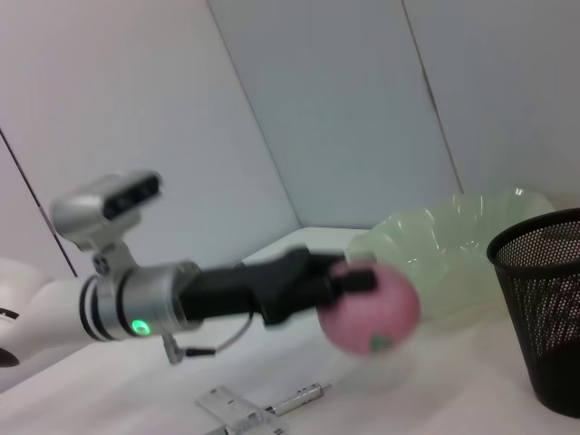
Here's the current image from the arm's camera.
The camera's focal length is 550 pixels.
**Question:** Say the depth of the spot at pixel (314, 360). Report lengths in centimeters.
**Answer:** Estimated at 52.2cm.

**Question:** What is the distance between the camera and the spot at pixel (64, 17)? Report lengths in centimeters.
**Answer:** It's roughly 80.3cm from the lens.

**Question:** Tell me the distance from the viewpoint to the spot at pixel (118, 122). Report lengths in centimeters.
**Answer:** 84.7cm.

